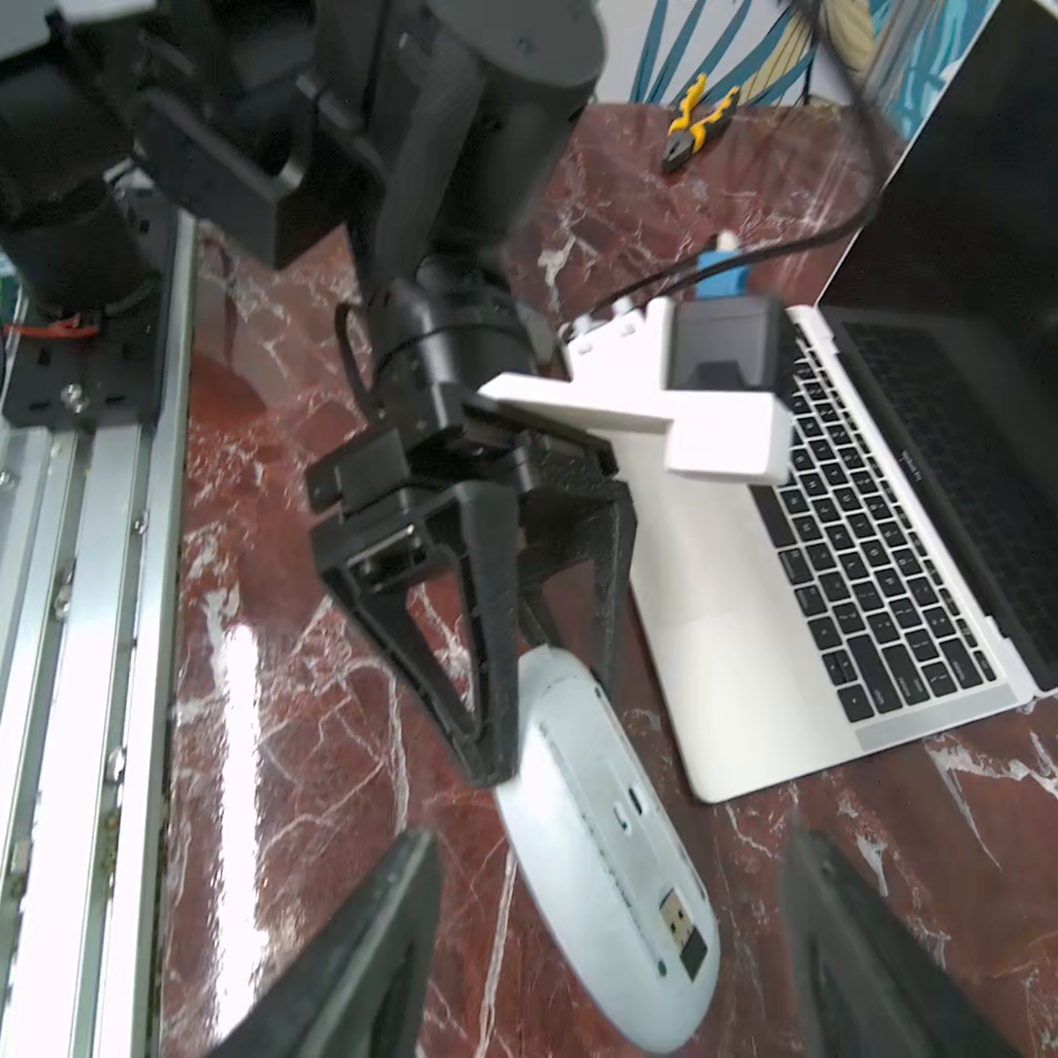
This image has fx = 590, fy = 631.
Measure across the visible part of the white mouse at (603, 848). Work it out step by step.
Physical span: about 4.9 cm
Edges: (528, 887), (666, 817)
Span in pixels = sqrt((666 - 528)^2 + (887 - 817)^2) = 155 px
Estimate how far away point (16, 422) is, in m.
0.321
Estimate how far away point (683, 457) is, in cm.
16.2
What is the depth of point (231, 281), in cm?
41.1
